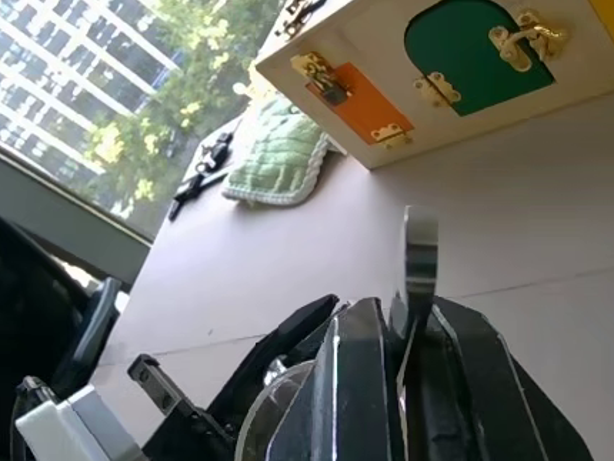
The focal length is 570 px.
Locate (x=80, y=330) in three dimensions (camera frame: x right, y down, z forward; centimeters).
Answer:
(-36.6, 16.3, 92.1)

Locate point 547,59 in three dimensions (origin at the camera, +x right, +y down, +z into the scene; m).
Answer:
(0.135, -0.096, 0.314)

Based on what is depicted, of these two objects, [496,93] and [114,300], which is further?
[114,300]

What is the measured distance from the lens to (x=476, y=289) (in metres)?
0.321

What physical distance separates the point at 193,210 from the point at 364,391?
0.707 m

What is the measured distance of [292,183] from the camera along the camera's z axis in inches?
21.44

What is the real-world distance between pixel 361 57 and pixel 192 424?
247 millimetres

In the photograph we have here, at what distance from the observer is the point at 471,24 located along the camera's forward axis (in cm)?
31.2

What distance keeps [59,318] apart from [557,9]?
87.8cm

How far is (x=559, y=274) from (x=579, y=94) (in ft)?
0.372

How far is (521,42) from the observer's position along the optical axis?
0.311 meters

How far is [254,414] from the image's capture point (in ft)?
0.727

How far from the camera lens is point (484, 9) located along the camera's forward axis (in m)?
0.302

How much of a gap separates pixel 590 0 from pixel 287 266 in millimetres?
309

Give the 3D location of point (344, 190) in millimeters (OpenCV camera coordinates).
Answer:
(33, -34, 492)

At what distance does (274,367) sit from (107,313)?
752 millimetres

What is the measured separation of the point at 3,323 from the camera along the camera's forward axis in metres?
0.889

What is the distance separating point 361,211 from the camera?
454 millimetres

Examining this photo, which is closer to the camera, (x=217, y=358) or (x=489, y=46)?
(x=489, y=46)

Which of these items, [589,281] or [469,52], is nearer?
[589,281]

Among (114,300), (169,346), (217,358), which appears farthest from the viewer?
(114,300)

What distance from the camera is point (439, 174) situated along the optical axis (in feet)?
1.319

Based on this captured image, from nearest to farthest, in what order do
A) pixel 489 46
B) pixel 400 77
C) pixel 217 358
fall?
pixel 489 46 → pixel 400 77 → pixel 217 358
